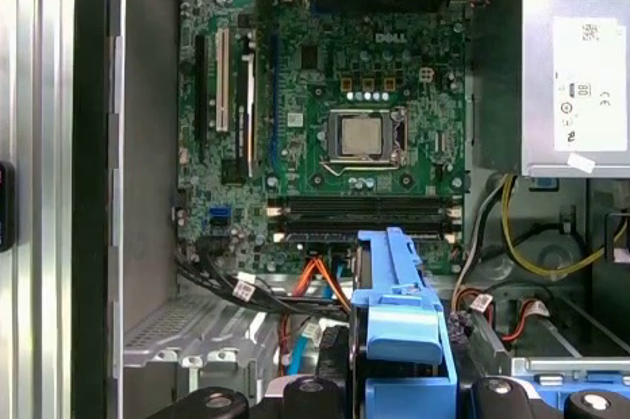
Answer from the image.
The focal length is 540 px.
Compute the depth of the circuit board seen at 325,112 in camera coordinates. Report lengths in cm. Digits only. 45.3
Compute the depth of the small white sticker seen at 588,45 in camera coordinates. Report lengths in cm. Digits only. 31.2
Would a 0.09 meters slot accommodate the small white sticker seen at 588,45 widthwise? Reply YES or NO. YES.
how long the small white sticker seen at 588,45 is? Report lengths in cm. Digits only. 7.8
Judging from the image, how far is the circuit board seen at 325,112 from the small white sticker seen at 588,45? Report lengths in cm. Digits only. 21.9
